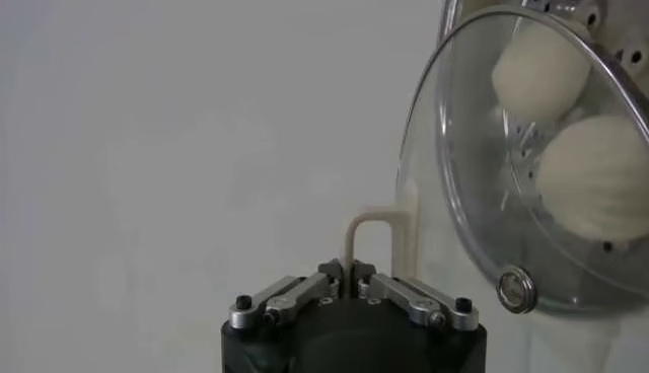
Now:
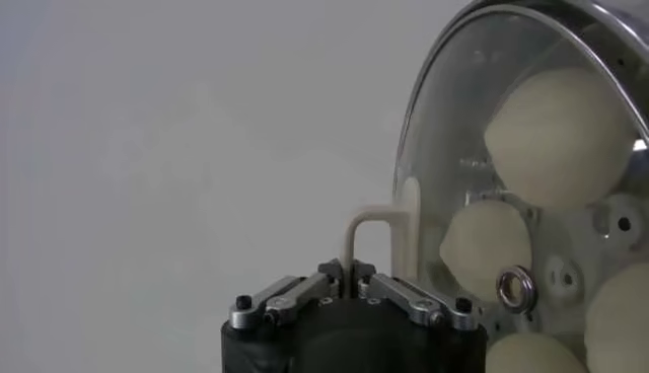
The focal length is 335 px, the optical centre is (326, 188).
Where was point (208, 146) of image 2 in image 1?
[236, 41]
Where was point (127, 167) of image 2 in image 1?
[156, 65]
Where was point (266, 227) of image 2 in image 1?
[297, 123]
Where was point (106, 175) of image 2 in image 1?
[136, 74]
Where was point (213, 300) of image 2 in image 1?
[247, 196]
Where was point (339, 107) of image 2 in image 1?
[367, 0]
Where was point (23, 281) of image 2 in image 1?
[64, 179]
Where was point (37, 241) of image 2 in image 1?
[73, 141]
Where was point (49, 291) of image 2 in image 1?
[88, 189]
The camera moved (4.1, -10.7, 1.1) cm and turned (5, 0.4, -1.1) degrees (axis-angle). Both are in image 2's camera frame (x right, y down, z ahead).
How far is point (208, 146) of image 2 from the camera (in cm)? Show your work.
In image 1: (236, 41)
Lens distortion: small
Corrected for the turn = (236, 41) rotated by (-5, -0.4, 1.1) degrees = (239, 73)
Disparity in y = 73 - 146 = -73 px
Pixels from centre = 73 - 188 = -115 px
Depth = (focal length * move down - pixels from centre * move ahead) / disparity = (335 * (-10.7) - (-115) * 1.1) / (-73) = (-3584.5 - (-126.5)) / (-73) = -3458 / (-73) = 47.4 cm
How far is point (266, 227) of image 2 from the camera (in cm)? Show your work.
In image 1: (297, 123)
Lens distortion: small
Corrected for the turn = (297, 123) rotated by (-5, -0.4, 1.1) degrees = (296, 152)
Disparity in y = 152 - 227 = -75 px
Pixels from centre = 152 - 188 = -36 px
Depth = (focal length * move down - pixels from centre * move ahead) / disparity = (335 * (-10.7) - (-36) * 1.1) / (-75) = (-3584.5 - (-39.6)) / (-75) = -3544.9 / (-75) = 47.3 cm
